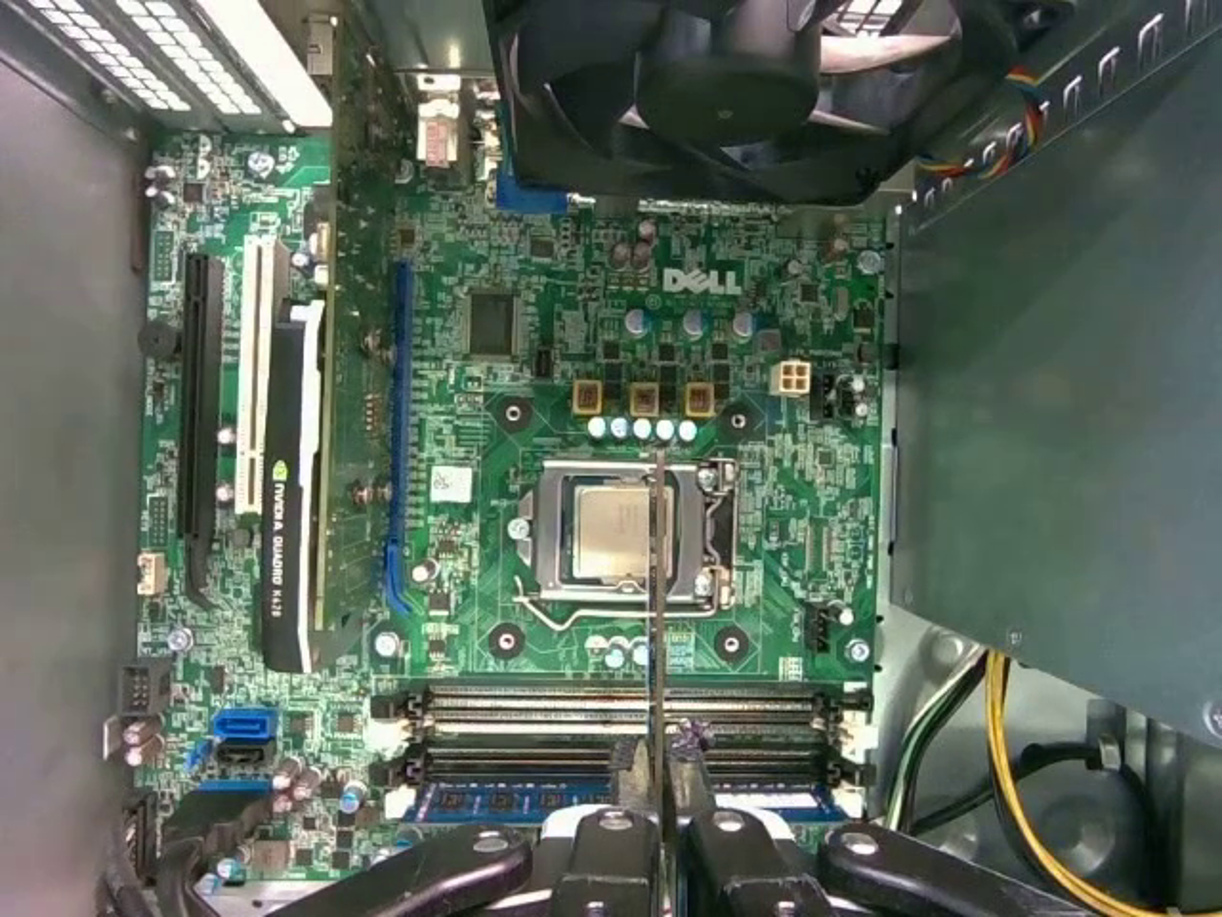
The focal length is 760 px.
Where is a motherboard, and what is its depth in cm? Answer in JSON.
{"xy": [422, 390], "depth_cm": 24.9}
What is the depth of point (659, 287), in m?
0.25
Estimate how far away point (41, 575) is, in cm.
20.4
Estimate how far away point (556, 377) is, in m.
0.25
